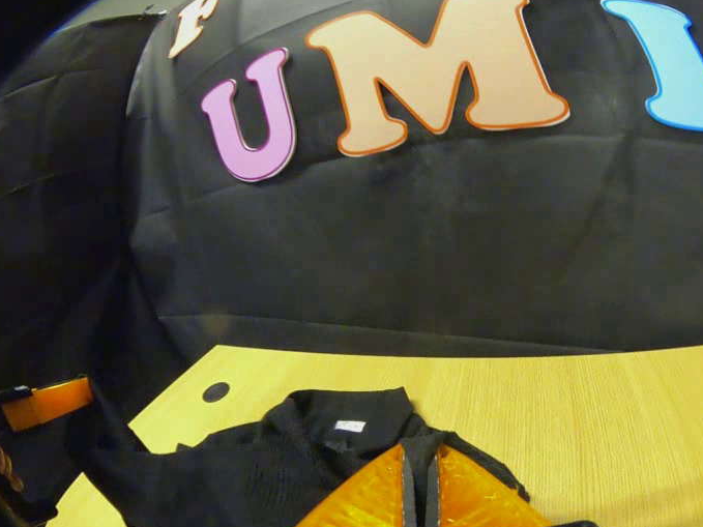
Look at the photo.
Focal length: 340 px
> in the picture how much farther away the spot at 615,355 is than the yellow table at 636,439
5.1 inches
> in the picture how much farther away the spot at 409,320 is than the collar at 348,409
8.6 inches
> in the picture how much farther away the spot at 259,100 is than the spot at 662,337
10.5 inches
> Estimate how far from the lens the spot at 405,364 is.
17.7 inches
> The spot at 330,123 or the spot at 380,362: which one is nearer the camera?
The spot at 380,362
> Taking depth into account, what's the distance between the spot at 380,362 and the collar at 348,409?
4.7 inches
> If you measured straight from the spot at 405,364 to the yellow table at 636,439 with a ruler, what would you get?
12.6 inches
